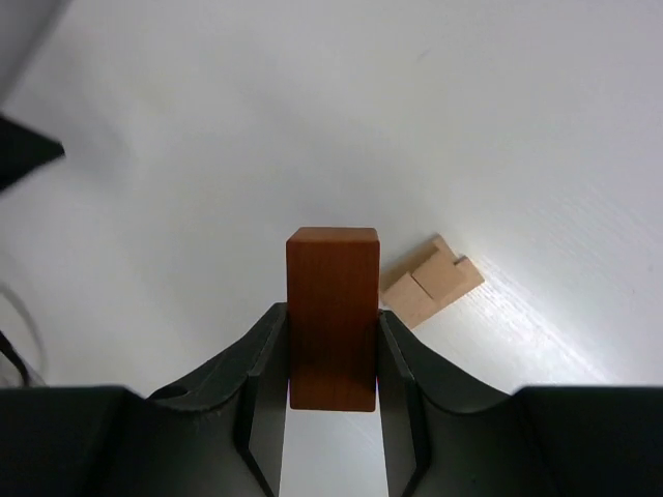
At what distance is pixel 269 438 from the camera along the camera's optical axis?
100mm

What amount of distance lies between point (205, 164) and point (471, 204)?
9.93 inches

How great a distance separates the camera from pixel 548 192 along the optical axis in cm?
33.5

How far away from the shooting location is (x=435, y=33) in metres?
0.348

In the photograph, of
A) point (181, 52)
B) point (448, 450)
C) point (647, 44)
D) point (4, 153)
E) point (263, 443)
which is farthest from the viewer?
point (181, 52)

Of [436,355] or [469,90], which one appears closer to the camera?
[436,355]

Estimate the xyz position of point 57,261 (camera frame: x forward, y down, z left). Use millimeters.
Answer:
(436, 9, 305)

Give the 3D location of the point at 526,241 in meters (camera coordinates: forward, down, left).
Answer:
(0.340, -0.010, -0.157)

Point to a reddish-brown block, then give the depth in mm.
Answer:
[332, 316], 129 mm

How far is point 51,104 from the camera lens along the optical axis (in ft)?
1.411

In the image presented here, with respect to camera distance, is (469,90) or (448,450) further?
(469,90)

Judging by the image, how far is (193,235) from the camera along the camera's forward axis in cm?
40.2

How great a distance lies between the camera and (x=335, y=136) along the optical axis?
0.369m

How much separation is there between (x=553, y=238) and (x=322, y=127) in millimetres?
221

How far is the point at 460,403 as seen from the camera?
0.196 ft

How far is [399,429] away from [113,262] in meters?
0.415

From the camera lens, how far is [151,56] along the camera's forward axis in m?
0.403

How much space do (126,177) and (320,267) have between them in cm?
36.7
